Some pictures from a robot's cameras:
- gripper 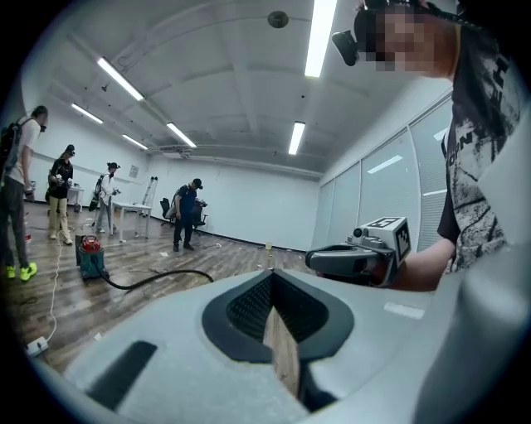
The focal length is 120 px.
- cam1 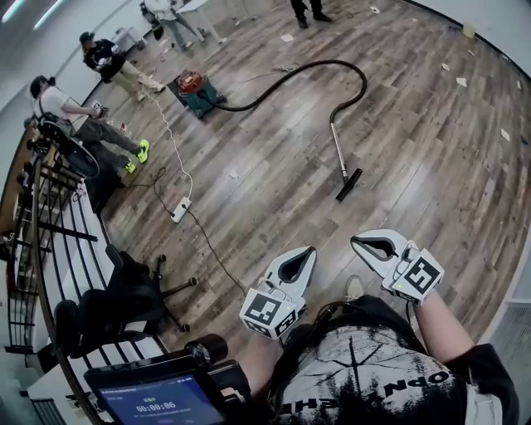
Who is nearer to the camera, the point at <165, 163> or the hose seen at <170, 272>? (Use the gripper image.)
The hose seen at <170, 272>
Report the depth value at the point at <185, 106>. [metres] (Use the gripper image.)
2.52 m
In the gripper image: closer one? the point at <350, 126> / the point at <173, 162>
The point at <350, 126>
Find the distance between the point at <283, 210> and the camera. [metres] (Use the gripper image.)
4.27 m
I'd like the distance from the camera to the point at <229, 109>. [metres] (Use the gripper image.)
2.82 m
